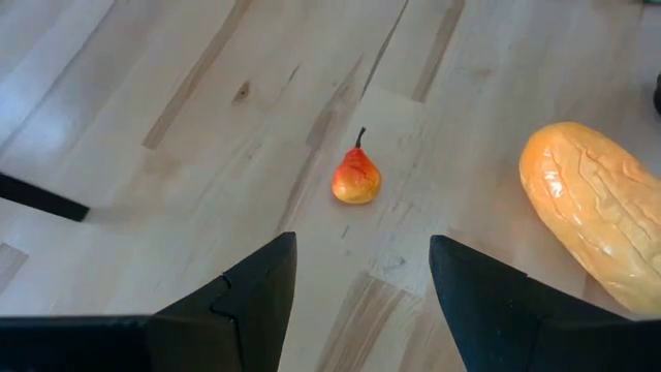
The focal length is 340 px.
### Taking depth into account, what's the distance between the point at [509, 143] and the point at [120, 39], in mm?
That's roughly 311mm.

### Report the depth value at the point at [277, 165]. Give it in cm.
About 23.0cm from the camera.

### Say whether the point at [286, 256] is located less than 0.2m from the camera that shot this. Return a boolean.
True

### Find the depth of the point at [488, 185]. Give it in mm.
222mm, roughly.

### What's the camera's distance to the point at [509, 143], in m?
Looks like 0.231m.

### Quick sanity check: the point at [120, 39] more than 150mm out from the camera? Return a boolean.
True

